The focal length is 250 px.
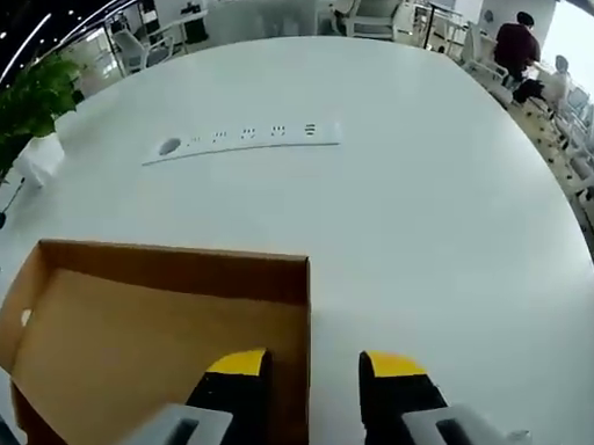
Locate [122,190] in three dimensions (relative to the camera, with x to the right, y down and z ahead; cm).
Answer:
(-25.8, -5.3, 29.5)

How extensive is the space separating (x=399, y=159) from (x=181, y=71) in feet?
2.125

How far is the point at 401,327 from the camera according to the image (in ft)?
0.587

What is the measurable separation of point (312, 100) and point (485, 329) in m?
0.398

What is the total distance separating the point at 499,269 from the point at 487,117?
369 millimetres

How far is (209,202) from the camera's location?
264mm

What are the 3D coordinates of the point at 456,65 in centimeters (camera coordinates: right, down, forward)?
(50.3, -52.9, 54.8)

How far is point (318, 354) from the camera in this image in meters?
0.174

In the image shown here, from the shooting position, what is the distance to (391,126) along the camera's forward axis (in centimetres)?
32.5

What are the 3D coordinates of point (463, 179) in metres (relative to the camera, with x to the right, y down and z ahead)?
(0.217, -0.063, 0.266)

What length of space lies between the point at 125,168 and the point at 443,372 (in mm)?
491

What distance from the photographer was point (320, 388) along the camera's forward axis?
0.518 ft

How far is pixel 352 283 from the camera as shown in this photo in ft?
0.671

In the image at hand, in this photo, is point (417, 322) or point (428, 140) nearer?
point (417, 322)

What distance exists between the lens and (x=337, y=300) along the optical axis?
197 millimetres

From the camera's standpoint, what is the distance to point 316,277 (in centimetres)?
21.0

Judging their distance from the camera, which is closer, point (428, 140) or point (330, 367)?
point (330, 367)

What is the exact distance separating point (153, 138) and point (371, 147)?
1.160 ft

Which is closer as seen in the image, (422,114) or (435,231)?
(435,231)

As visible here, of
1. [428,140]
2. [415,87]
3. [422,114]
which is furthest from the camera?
[415,87]

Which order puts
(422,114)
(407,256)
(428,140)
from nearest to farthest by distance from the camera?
(407,256) < (428,140) < (422,114)

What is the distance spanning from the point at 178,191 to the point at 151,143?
0.160m

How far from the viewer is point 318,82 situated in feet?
1.352
